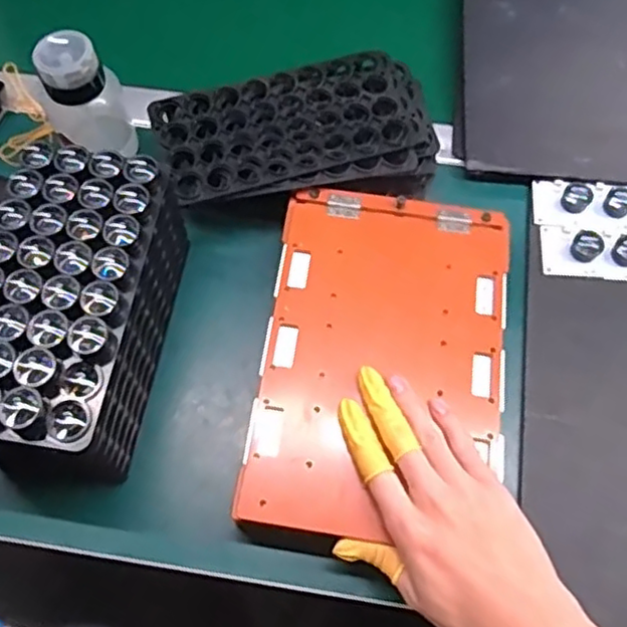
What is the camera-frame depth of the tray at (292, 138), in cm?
55.1
